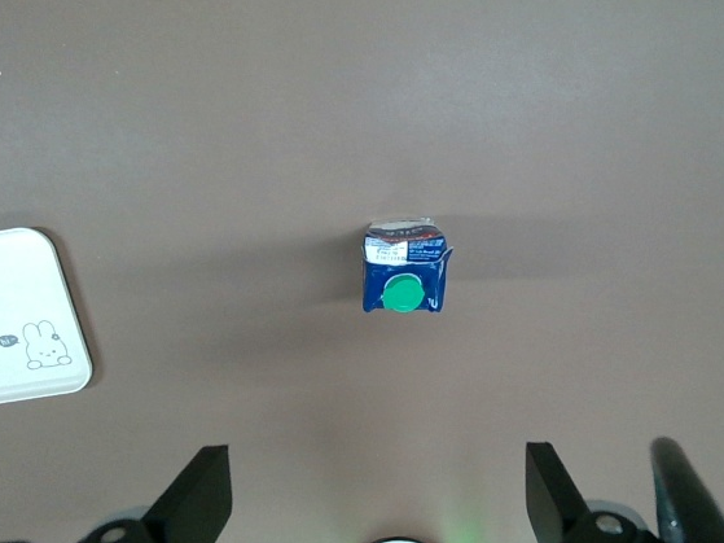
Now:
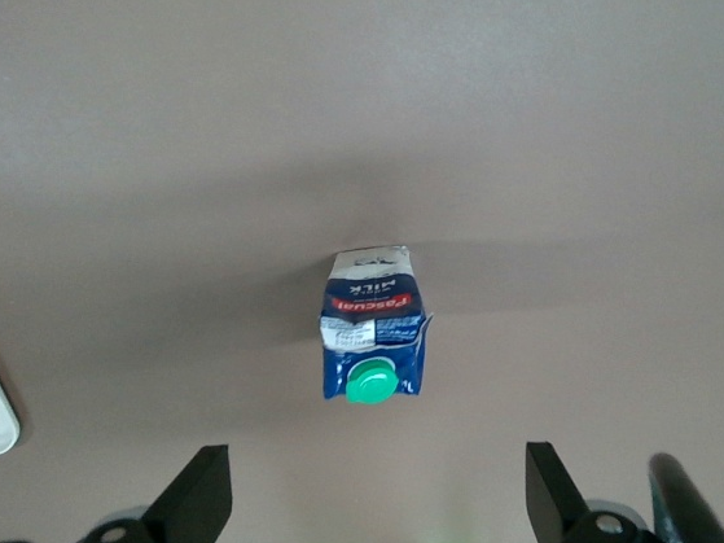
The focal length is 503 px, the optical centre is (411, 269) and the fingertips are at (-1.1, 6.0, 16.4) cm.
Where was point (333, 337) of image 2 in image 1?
[374, 253]
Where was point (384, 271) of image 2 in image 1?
[412, 224]
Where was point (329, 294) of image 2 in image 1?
[371, 232]
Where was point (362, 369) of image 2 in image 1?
[395, 281]
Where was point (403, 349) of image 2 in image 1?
[429, 266]
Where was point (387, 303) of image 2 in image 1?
[417, 237]
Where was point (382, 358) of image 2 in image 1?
[412, 274]
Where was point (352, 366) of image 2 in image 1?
[388, 278]
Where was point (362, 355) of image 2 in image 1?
[396, 268]
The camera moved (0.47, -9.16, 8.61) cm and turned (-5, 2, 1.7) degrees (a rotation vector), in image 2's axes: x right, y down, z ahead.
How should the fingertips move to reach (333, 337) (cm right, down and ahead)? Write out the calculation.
Match in image 1: (374, 253)
Lens distortion: small
Corrected for the turn = (374, 253) rotated by (5, -2, -1.7) degrees = (355, 210)
Shift in y = 210 - 337 = -127 px
Pixels from centre = 210 - 269 = -59 px
Depth = (focal length * move down - pixels from centre * move ahead) / shift = (503 * (-9.16) - (-59) * 8.61) / (-127) = (-4607.48 - (-507.99)) / (-127) = -4099.49 / (-127) = 32.3 cm
Right of the camera = (x - centre x) * depth / focal length = (333 - 411) * 32.3 / 503 = -5.0 cm
Down from the camera = (y - centre y) * depth / focal length = (337 - 269) * 32.3 / 503 = 4.4 cm
From the fingertips = (right, down, depth) - fingertips = (-5.0, 4.4, 32.3) - (-1.1, 6.0, 16.4) = (-3.9, -1.6, 15.9) cm
Between the fingers? no
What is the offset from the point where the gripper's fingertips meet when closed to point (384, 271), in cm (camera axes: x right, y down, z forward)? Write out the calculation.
Match in image 1: (412, 224)
Lens distortion: small
Corrected for the turn = (412, 224) rotated by (5, -2, -1.7) degrees = (392, 180)
Shift in y = 180 - 271 = -91 px
Pixels from centre = 180 - 269 = -89 px
Depth = (focal length * move down - pixels from centre * move ahead) / shift = (503 * (-9.16) - (-89) * 8.61) / (-91) = (-4607.48 - (-766.29)) / (-91) = -3841.19 / (-91) = 42.2 cm
Right of the camera = (x - centre x) * depth / focal length = (384 - 411) * 42.2 / 503 = -2.3 cm
Down from the camera = (y - centre y) * depth / focal length = (271 - 269) * 42.2 / 503 = 0.2 cm
From the fingertips = (right, down, depth) - fingertips = (-2.3, 0.2, 42.2) - (-1.1, 6.0, 16.4) = (-1.2, -5.8, 25.8) cm
Between the fingers? no
